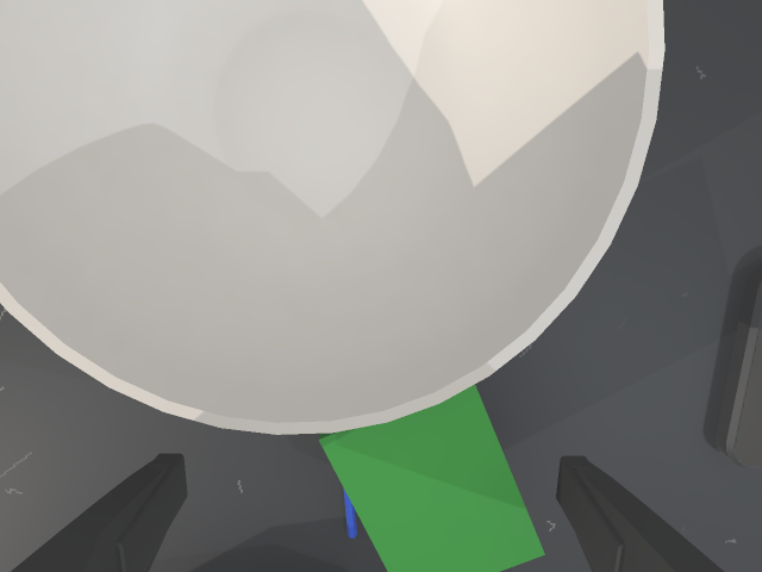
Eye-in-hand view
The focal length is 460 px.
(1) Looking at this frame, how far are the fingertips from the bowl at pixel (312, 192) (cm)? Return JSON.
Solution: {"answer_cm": 8.4}
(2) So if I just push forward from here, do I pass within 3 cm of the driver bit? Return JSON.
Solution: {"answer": false}
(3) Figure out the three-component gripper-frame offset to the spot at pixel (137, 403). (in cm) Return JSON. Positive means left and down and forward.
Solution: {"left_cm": 8.2, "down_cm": -0.4, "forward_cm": 3.5}
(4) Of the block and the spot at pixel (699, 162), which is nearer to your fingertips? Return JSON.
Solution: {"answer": "block"}
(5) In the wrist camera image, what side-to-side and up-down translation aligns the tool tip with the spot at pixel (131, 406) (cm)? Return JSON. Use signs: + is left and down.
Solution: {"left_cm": 8.4, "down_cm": -0.3}
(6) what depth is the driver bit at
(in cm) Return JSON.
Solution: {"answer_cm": 17.1}
